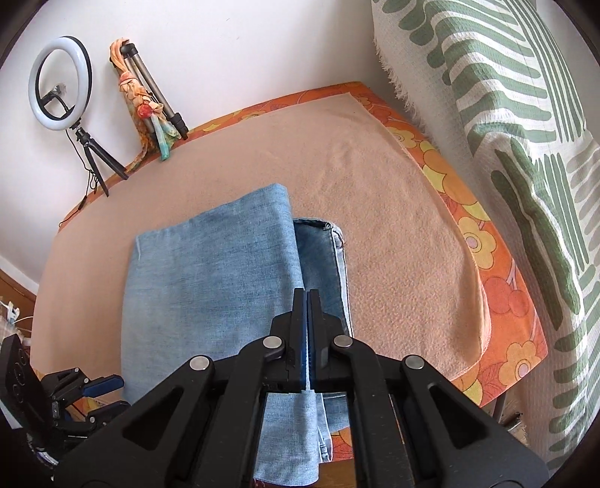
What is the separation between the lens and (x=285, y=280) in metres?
0.179

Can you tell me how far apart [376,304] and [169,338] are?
0.664 feet

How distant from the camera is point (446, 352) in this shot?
0.157 m

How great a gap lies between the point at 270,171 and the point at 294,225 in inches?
5.91

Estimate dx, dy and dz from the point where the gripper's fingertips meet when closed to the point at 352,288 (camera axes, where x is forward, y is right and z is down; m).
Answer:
(0.083, 0.048, 0.012)

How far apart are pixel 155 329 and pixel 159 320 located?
12mm

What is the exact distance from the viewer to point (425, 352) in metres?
0.163

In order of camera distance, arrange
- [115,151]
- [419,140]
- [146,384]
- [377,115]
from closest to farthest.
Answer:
[146,384]
[419,140]
[377,115]
[115,151]

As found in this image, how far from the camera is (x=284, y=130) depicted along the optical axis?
0.392 meters

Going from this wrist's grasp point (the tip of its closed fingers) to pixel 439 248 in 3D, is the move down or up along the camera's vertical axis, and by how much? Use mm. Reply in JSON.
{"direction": "up", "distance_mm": 25}

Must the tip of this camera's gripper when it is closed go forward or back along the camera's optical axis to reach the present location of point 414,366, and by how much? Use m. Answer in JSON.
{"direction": "back", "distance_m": 0.068}

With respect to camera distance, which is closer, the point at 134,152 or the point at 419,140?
the point at 419,140

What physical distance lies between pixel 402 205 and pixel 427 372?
22.5cm

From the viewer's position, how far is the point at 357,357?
69 millimetres

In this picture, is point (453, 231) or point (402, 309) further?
point (453, 231)

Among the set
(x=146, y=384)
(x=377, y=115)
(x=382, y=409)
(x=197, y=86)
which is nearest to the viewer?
(x=382, y=409)

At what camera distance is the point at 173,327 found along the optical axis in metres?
0.189

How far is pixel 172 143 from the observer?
1.487 ft

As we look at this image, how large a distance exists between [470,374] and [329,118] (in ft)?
1.436

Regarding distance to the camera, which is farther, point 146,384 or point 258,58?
point 258,58

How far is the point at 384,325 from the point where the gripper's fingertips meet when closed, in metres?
0.102

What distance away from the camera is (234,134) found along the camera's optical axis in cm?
42.7

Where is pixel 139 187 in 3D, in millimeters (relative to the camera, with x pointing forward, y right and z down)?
(417, -363, -112)

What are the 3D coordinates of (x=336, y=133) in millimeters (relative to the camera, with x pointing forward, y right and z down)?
(354, 58, -173)

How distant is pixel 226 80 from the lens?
0.433m

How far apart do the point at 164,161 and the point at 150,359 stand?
17.14 inches

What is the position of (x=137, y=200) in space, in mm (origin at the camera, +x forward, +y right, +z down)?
(387, -339, -77)
